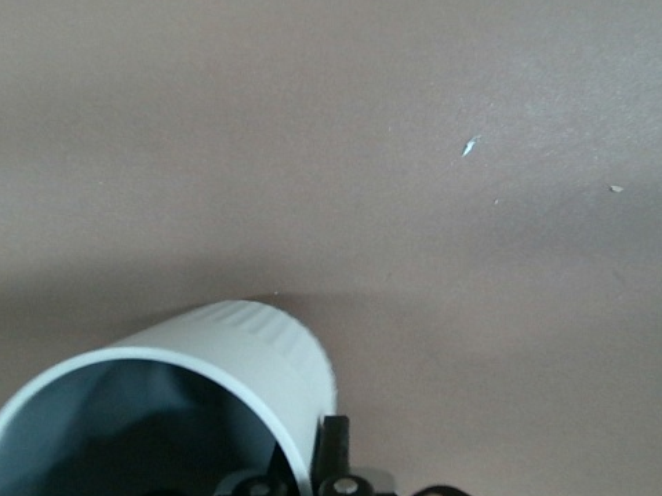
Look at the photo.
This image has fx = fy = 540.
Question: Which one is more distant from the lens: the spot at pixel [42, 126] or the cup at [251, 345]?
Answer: Farther: the spot at pixel [42, 126]

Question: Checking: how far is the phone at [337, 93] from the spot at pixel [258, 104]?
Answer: I can't see the phone here.

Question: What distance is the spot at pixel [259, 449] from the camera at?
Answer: 212 mm.

